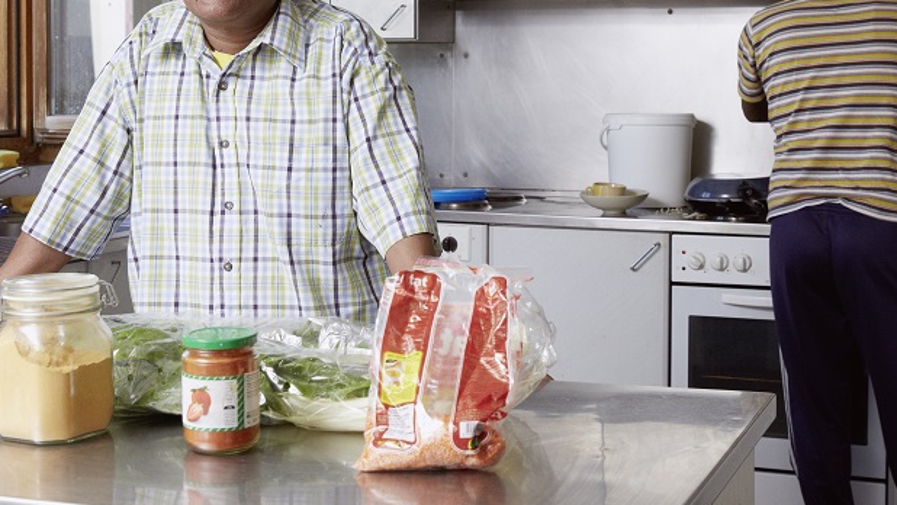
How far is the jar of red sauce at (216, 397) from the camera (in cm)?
132.2
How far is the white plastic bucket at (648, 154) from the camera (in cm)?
396.1
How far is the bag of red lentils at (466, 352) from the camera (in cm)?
127.1
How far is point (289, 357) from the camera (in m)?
1.45
